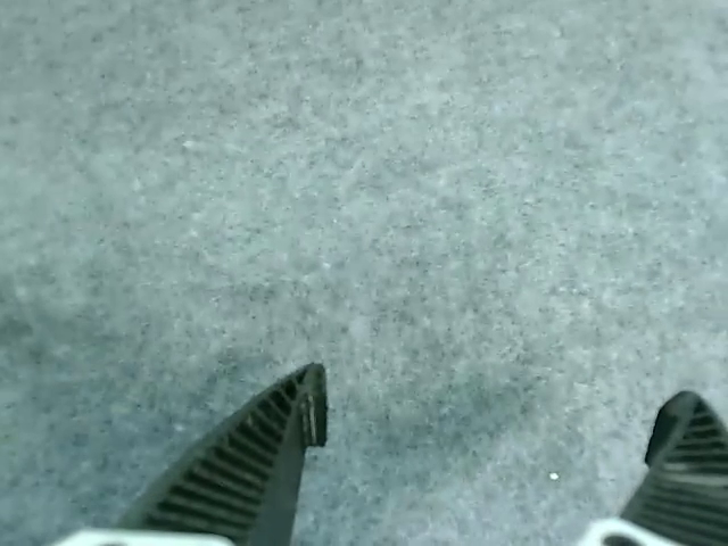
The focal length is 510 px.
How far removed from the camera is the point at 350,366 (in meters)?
0.156

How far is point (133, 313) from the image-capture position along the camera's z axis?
0.163m

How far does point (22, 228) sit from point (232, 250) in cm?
7.4

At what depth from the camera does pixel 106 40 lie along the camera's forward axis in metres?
0.206

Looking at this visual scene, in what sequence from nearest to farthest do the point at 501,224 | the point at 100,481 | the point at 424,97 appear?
the point at 100,481 → the point at 501,224 → the point at 424,97

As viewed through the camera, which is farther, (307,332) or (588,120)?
(588,120)

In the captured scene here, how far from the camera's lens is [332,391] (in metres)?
0.154

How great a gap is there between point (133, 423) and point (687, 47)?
0.242 m

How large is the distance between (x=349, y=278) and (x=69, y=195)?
103 millimetres

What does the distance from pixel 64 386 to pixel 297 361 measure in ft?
0.232

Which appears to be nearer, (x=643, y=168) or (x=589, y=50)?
(x=643, y=168)

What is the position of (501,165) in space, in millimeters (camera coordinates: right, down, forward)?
(44, -39, 183)

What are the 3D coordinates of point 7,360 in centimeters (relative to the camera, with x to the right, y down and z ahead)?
(-11.4, 2.7, 15.9)

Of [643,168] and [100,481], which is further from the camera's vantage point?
[643,168]

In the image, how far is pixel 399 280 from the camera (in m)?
0.166

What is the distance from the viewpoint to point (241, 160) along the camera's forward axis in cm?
18.4

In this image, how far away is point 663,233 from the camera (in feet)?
0.562

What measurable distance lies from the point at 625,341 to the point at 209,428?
0.128 m

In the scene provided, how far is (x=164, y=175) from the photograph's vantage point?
7.16 inches

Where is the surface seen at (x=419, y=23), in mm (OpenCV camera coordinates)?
(17, -101, 209)

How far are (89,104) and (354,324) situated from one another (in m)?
0.133

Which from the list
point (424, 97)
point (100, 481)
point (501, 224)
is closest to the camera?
point (100, 481)

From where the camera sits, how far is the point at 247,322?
0.530 feet
